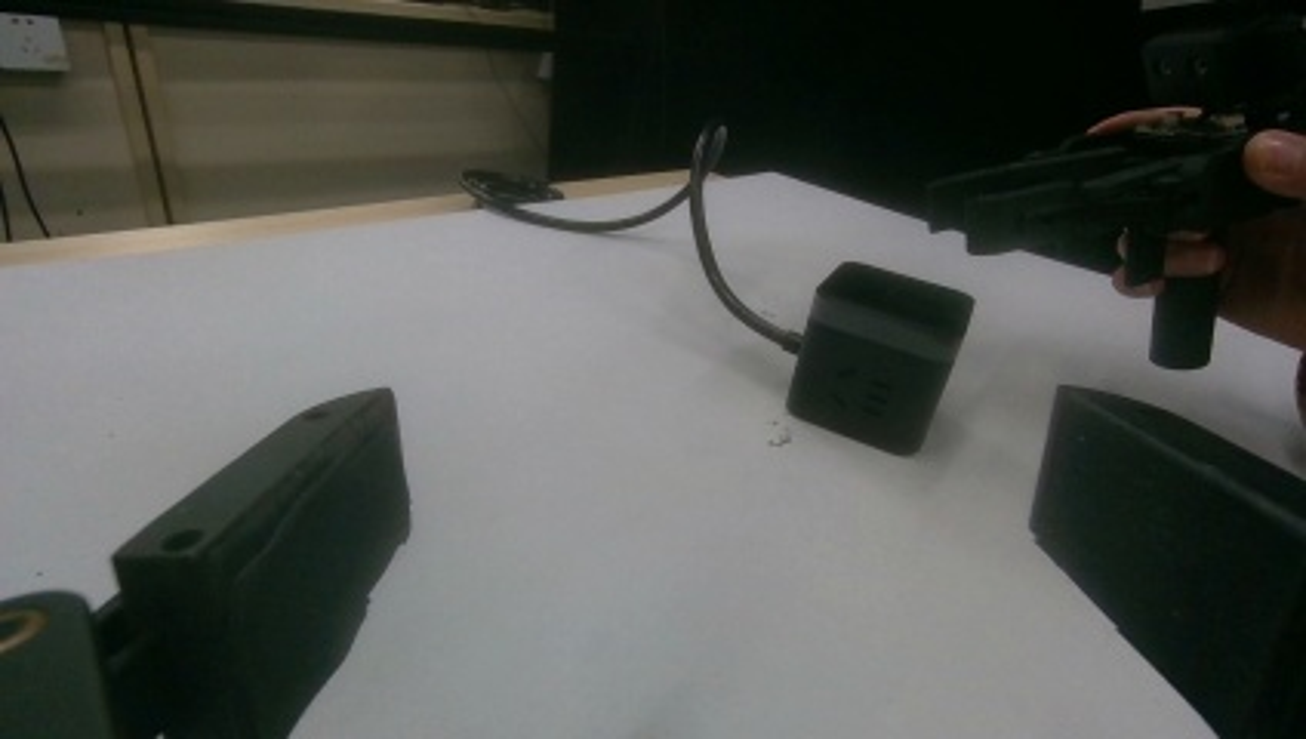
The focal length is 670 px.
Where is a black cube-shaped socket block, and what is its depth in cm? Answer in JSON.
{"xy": [891, 318], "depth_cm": 25.8}
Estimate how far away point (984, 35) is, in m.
0.74
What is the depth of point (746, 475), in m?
0.25
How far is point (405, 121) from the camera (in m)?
1.46
